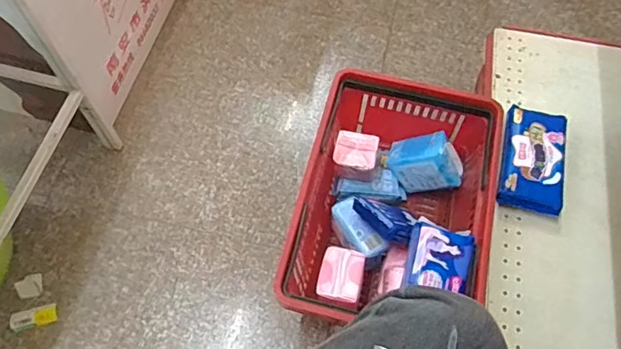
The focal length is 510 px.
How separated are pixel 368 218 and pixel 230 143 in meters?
0.35

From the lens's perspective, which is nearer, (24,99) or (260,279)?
(260,279)

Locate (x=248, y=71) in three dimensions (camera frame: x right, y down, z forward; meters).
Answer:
(-0.138, -0.228, 1.127)

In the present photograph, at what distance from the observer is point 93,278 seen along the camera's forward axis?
3.037ft

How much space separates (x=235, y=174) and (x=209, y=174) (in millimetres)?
53

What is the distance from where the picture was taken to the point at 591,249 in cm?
76.1

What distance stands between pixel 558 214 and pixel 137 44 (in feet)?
2.89

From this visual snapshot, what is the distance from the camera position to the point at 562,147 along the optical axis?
2.672 ft

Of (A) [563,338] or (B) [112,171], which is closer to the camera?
(A) [563,338]

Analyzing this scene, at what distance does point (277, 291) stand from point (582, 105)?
2.026 ft

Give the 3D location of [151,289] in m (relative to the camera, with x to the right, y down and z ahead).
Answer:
(-0.288, 0.208, 0.916)

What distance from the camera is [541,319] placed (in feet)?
2.38

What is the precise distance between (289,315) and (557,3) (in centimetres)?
97.3

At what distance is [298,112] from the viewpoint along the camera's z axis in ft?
3.57

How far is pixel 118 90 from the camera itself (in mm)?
1056

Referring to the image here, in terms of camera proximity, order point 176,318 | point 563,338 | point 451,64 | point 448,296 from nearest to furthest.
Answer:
point 448,296, point 563,338, point 176,318, point 451,64

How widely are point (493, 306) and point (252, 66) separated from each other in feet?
2.33

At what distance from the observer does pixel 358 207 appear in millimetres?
867

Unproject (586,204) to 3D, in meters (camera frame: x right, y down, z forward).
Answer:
(0.436, 0.048, 0.799)

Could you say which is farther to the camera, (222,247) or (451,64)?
(451,64)

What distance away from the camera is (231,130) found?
106.4cm

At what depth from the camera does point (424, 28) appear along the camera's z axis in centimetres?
118.9

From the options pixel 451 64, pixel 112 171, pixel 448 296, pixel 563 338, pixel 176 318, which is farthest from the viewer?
pixel 451 64
